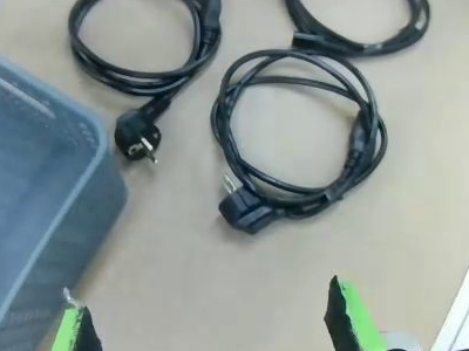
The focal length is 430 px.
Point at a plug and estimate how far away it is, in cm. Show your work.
Position in the image: (247, 214)
Edges: (230, 224), (253, 193)
Size in the image = √((253 - 230)² + (224 - 193)²) = 39 px
Actual size ≈ 3.1 cm
Distance from the camera = focal length · actual size / size in the image = 430 · 3.1 / 39 = 34.2 cm
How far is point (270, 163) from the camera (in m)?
0.38
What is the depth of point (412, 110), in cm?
39.6
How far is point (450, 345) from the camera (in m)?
0.48
